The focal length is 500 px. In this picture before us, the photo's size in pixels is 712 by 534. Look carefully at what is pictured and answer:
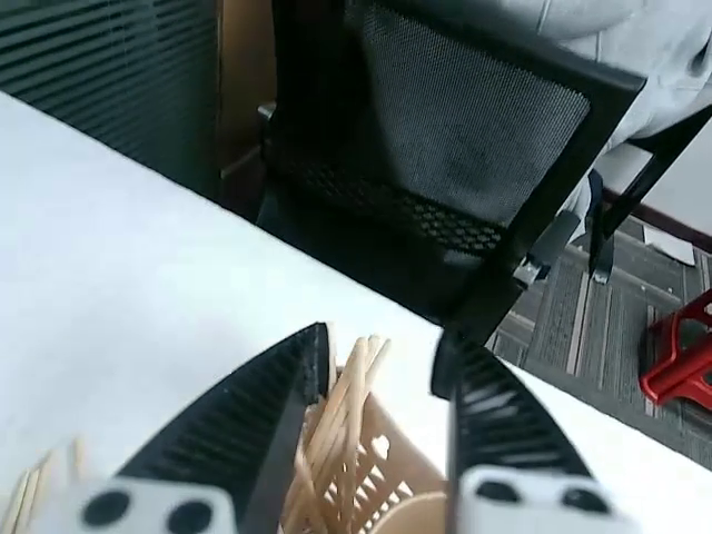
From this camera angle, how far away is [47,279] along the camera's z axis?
0.419m

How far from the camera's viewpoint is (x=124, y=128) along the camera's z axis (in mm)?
1003

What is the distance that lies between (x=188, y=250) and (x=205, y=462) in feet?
1.379

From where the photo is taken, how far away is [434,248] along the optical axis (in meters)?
0.779

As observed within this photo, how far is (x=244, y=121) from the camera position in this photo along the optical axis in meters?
1.272

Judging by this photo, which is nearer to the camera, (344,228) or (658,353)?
(344,228)

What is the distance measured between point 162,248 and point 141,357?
0.392 feet

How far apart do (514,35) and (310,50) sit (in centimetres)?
30.3

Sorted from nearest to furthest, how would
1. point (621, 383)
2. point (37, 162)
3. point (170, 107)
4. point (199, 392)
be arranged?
point (199, 392) → point (37, 162) → point (170, 107) → point (621, 383)

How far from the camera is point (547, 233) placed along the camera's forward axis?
82.1cm

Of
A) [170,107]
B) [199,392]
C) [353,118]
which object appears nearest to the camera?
[199,392]

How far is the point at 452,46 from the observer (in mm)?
548

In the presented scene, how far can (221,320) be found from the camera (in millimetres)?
434

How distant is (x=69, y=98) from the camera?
859 mm

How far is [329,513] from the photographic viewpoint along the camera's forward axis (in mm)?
247

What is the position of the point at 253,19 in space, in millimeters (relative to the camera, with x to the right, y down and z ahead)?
(-245, -540, 1097)

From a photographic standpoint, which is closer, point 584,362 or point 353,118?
point 353,118

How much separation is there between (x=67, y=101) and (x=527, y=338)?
127.5cm

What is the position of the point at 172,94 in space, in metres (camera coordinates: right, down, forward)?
(-0.419, -0.378, 1.096)

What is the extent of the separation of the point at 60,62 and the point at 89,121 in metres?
0.122

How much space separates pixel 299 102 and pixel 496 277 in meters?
0.397

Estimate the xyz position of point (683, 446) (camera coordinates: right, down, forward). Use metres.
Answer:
(0.857, 0.483, 1.354)

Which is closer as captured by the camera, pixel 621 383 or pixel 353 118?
pixel 353 118
